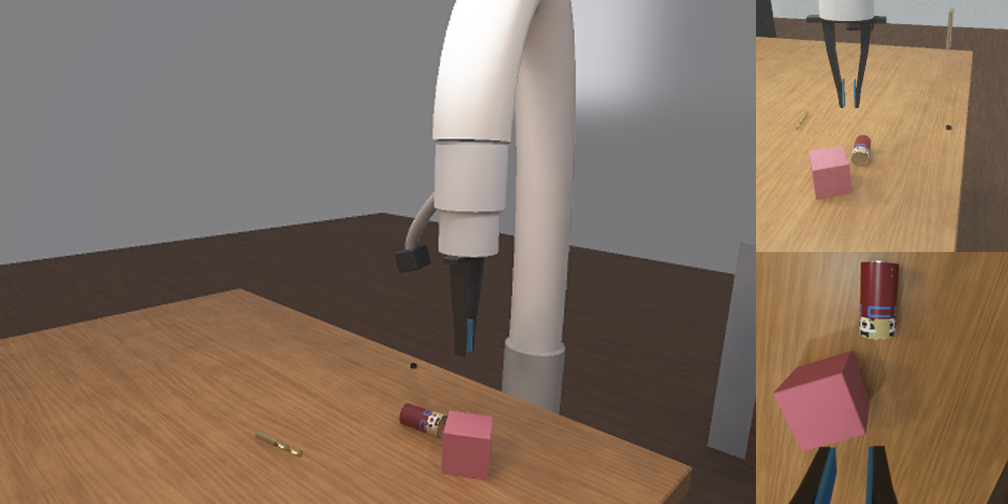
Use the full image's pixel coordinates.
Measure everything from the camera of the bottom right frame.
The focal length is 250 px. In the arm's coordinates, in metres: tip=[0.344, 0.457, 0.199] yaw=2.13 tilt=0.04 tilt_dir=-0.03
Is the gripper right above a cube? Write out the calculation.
Cube: pixel (824, 401)
Spot straight below the gripper: (868, 360)
Gap right in the picture: about -0.026 m
Gap up in the picture: about -0.011 m
Picture right, in the arm's axes = (cos(yaw), sin(yaw)) = (cos(2.13), sin(2.13)) = (-0.531, 0.848)
Picture up, in the arm's axes = (-sin(yaw), cos(yaw)) = (-0.848, -0.531)
Move = gap right * picture right + gap up * picture up = -0.026 * (-0.531, 0.848) + (-0.011) * (-0.848, -0.531) = (0.023, -0.016) m
New position = tip + move = (0.344, 0.457) + (0.023, -0.016) = (0.367, 0.441) m
Distance to move = sqrt(0.023^2 + (-0.016)^2) = 0.028 m
Lined up (within 0.02 m)? 0.028 >= 0.02, so no
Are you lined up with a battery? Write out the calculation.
Battery: pixel (878, 299)
Spot straight below the gripper: (868, 360)
Gap right in the picture: about 0.009 m
Gap up in the picture: about 0.051 m
Picture right, in the arm's axes = (cos(yaw), sin(yaw)) = (cos(2.13), sin(2.13)) = (-0.531, 0.848)
Picture up, in the arm's axes = (-sin(yaw), cos(yaw)) = (-0.848, -0.531)
Move = gap right * picture right + gap up * picture up = 0.009 * (-0.531, 0.848) + 0.051 * (-0.848, -0.531) = (-0.048, -0.019) m
New position = tip + move = (0.344, 0.457) + (-0.048, -0.019) = (0.296, 0.438) m
Distance to move = sqrt((-0.048)^2 + (-0.019)^2) = 0.052 m
Lined up (within 0.02 m)? 0.052 >= 0.02, so no
